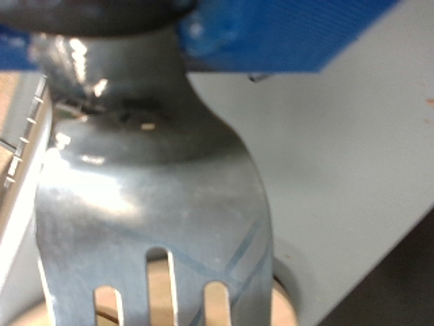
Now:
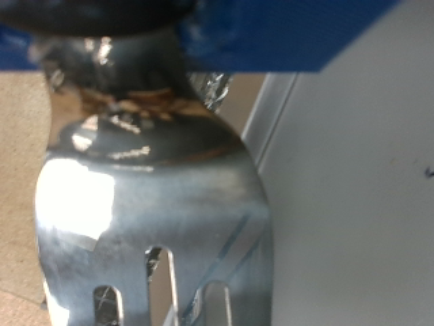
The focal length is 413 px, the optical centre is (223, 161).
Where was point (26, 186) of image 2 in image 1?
out of view
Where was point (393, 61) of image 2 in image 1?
out of view
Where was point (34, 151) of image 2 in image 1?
out of view
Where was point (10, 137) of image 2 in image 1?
out of view
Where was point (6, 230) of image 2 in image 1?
out of view
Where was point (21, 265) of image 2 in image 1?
out of view
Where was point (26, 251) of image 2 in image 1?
out of view
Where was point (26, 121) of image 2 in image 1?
out of view
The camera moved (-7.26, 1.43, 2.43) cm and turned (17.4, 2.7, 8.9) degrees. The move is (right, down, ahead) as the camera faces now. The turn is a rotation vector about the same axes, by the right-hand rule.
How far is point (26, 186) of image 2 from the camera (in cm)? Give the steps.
Same point in image 1: out of view, so can't triangulate
Depth ≈ 37.5 cm
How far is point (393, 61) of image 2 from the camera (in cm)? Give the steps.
Same point in image 1: out of view, so can't triangulate
Depth ≈ 14.1 cm
